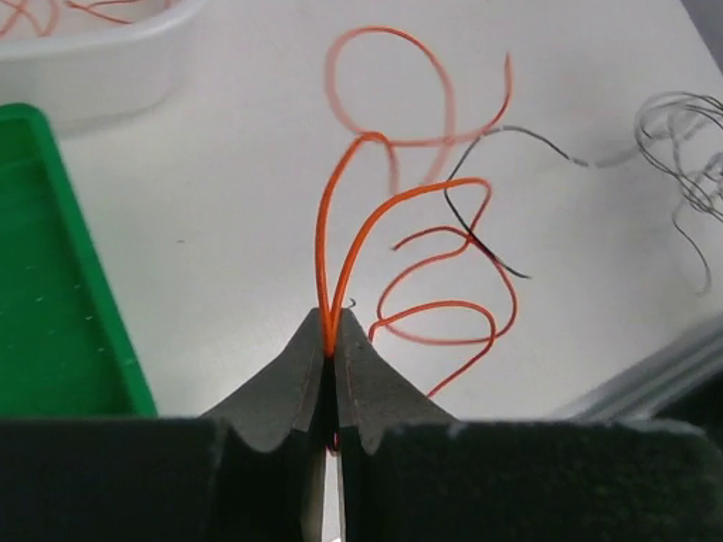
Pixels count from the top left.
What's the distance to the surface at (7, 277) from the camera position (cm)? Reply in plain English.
The distance between the lens and the surface at (7, 277) is 39.3 centimetres.
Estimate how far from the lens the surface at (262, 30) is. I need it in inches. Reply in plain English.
Looking through the camera, the surface at (262, 30) is about 20.4 inches away.
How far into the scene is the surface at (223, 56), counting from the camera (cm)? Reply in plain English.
The distance between the lens and the surface at (223, 56) is 49.7 centimetres.
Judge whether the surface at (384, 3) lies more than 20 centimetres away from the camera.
Yes
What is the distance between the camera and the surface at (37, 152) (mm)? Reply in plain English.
The surface at (37, 152) sits 408 millimetres from the camera.
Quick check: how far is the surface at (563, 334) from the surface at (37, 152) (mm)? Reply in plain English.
The real-world distance between the surface at (563, 334) and the surface at (37, 152) is approximately 479 millimetres.
